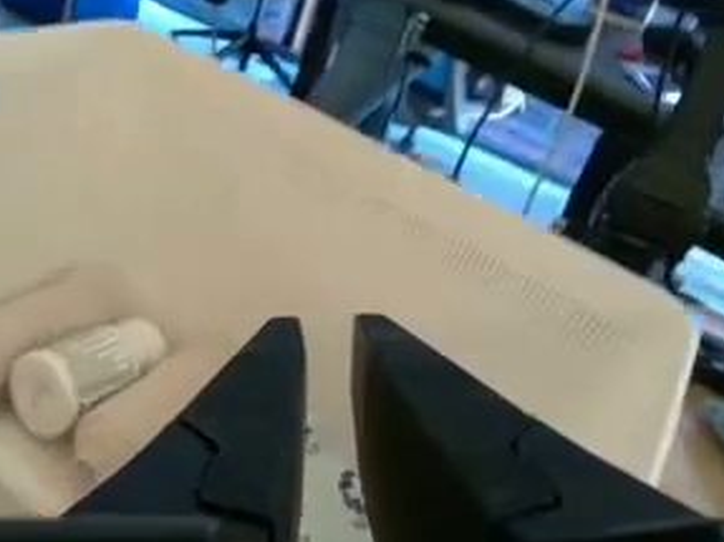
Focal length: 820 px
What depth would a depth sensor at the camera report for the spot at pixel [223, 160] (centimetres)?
Relative to the camera, the spot at pixel [223, 160] sits at a depth of 48.1 cm.
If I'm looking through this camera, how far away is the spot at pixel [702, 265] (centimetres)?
The depth of the spot at pixel [702, 265] is 112.2 cm.
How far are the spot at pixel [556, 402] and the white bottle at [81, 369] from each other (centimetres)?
The 3D distance between the spot at pixel [556, 402] and the white bottle at [81, 369] comes to 26.3 cm.
